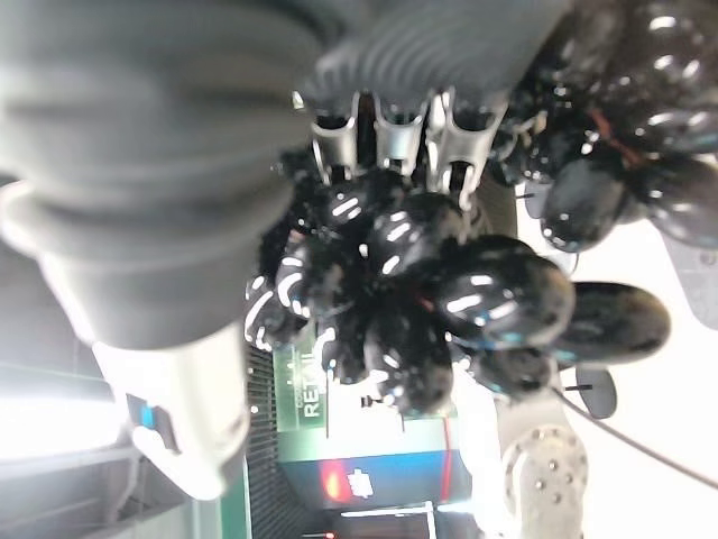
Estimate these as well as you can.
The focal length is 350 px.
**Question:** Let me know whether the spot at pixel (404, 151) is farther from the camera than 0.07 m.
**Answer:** Yes.

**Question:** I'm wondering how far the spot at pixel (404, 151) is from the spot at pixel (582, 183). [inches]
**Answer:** About 2.3 in.

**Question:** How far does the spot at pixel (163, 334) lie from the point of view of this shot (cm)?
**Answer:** 5.7 cm, roughly.

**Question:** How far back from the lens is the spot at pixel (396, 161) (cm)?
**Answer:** Close to 12.9 cm.

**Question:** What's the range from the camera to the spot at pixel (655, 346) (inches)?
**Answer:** 2.9 in or so.

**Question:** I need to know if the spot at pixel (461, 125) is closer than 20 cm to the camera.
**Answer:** Yes.

